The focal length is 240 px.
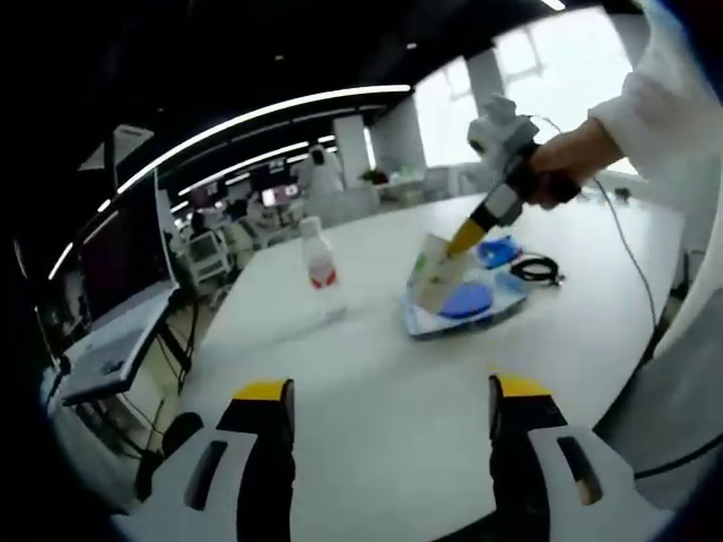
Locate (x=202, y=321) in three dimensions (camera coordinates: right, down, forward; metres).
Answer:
(-2.244, 0.536, 2.278)

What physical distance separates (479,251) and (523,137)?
1.044ft

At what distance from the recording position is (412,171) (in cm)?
369.9

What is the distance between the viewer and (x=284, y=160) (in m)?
2.921

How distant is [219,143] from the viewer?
365.6cm

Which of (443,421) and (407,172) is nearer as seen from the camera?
(443,421)

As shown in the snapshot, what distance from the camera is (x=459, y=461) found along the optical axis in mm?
161

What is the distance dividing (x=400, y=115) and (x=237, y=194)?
4149mm

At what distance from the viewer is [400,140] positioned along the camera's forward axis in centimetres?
495.6

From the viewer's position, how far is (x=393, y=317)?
0.389 m

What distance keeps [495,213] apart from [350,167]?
232.03 inches

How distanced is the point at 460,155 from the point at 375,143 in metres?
3.369

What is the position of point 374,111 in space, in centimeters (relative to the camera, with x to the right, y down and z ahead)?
(-28.9, -427.6, 509.8)

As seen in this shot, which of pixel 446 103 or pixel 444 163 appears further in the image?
pixel 444 163

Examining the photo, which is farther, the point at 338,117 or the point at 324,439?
the point at 338,117

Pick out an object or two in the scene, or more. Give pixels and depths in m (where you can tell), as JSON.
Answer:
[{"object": "clear plastic packet", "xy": [424, 321]}, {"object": "white table", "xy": [384, 373], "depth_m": 0.284}, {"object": "clear water bottle", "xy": [321, 263]}, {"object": "blue disc", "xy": [464, 302], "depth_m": 0.367}]

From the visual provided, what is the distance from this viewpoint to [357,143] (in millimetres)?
5252

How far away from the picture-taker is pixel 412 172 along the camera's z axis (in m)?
3.639
